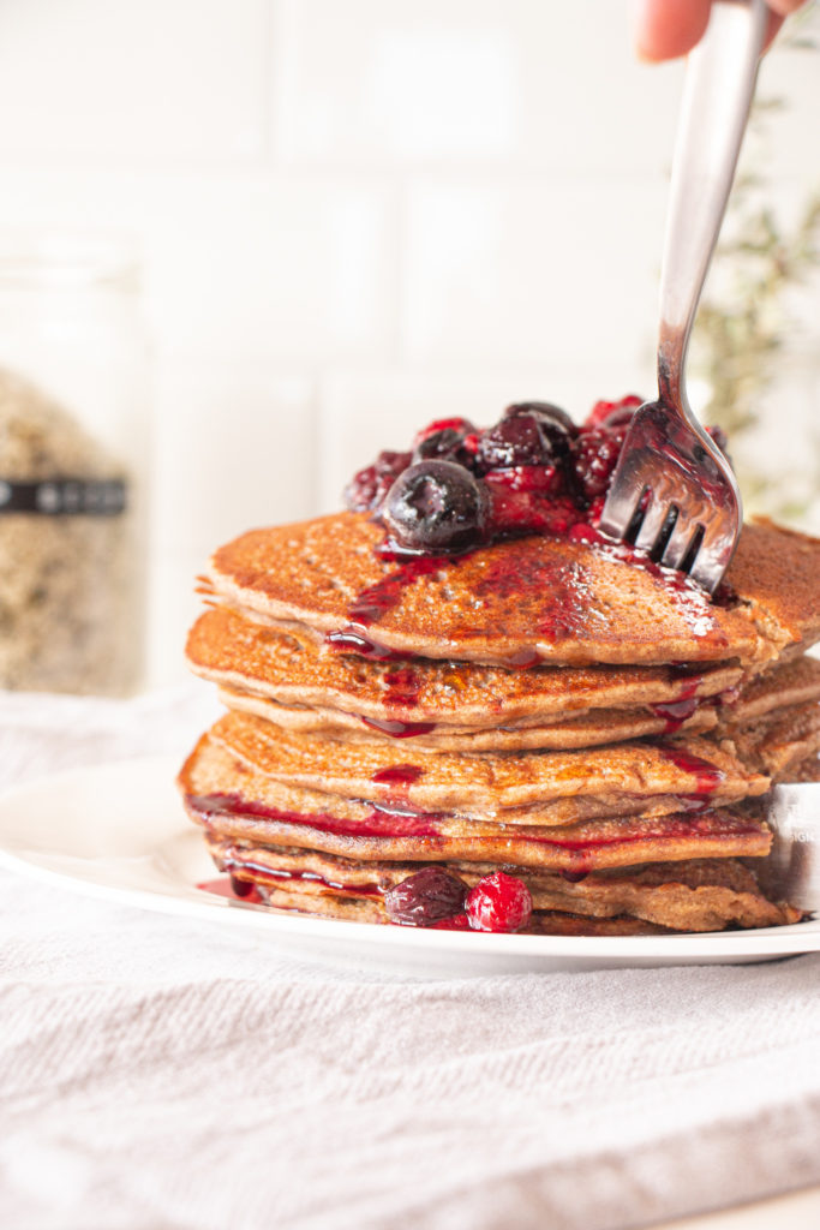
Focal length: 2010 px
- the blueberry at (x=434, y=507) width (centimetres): 1.8
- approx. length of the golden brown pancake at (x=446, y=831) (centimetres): 9.8
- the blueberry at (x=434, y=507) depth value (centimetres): 34.9
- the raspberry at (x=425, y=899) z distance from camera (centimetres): 33.3
